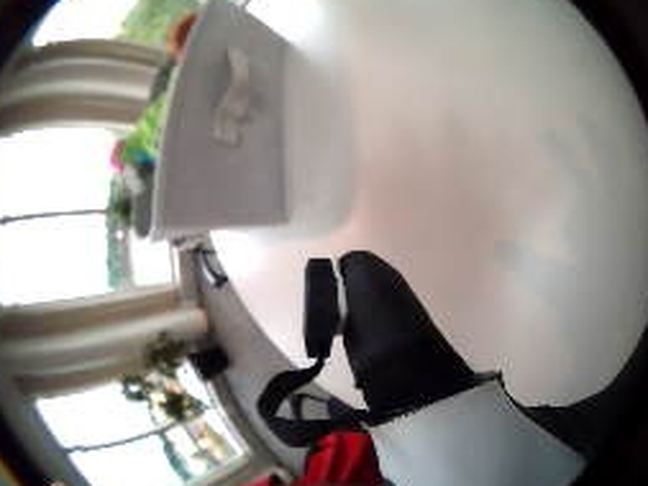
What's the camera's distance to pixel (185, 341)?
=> The z-distance from the camera to pixel (185, 341) is 192.0 centimeters.
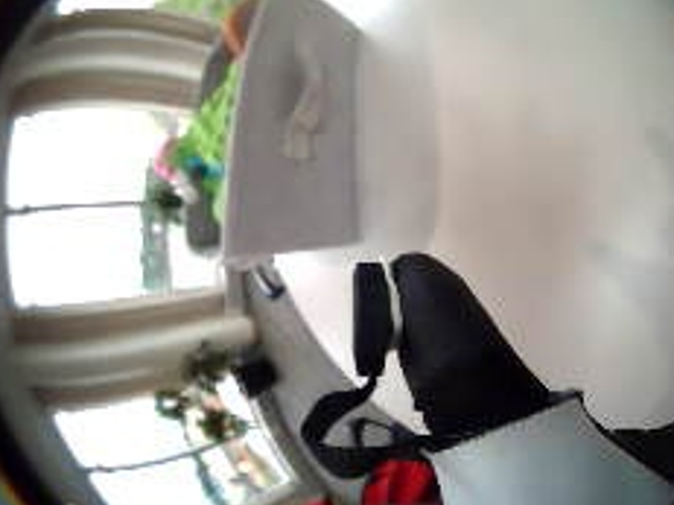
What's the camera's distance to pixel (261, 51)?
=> The z-distance from the camera to pixel (261, 51) is 14.3 centimeters.
